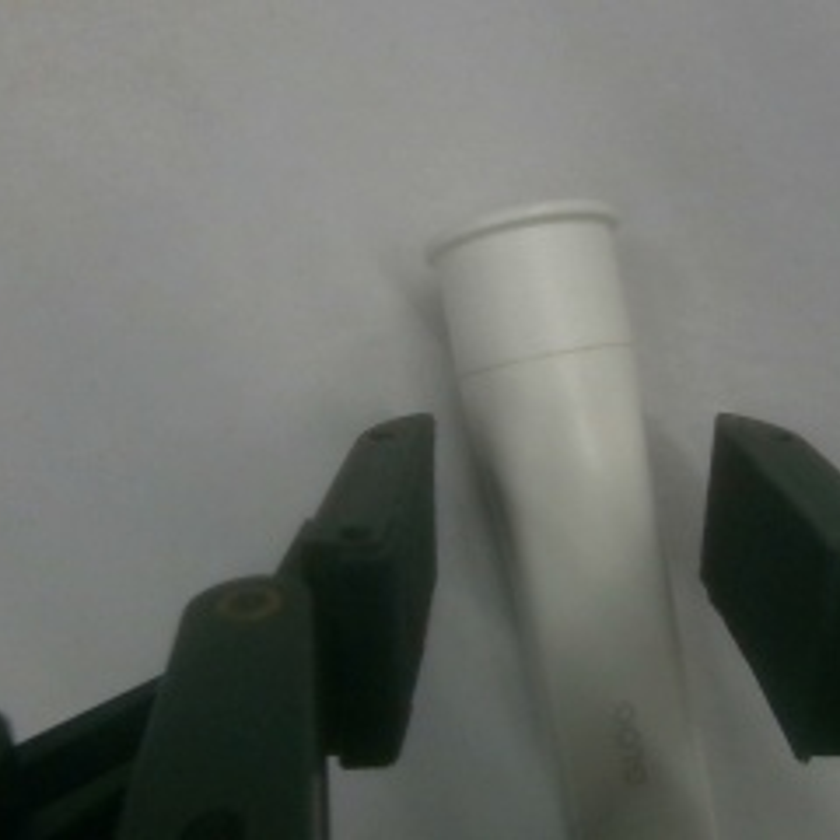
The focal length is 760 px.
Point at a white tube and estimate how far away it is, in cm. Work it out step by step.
Location: (526, 267)
Edges: (507, 541), (652, 517)
Span in pixels = sqrt((652 - 507)**2 + (541 - 517)**2) = 147 px
Actual span ~ 1.9 cm
Distance from the camera = focal length * actual span / span in pixels = 760 * 1.9 / 147 = 9.8 cm
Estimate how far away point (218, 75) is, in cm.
12.2
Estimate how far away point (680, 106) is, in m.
0.13
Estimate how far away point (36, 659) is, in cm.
11.8
